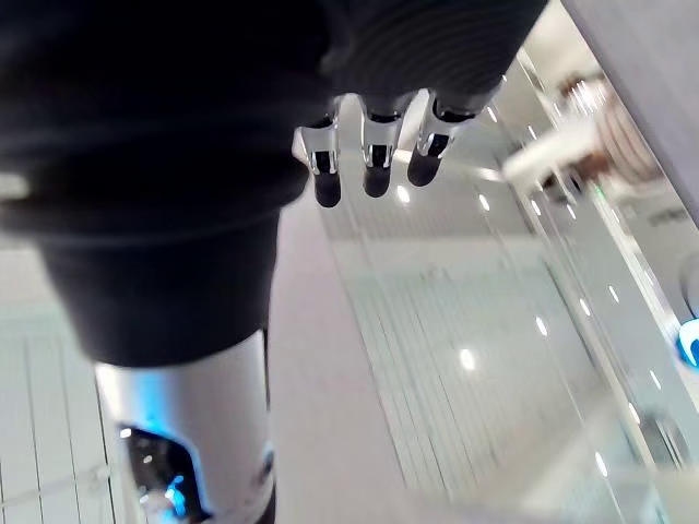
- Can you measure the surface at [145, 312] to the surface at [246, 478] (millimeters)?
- Estimated: 50 millimeters.
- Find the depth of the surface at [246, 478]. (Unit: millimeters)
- The surface at [246, 478] sits about 82 millimeters away.
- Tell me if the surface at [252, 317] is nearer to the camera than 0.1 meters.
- Yep.
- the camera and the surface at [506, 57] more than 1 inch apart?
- Yep.
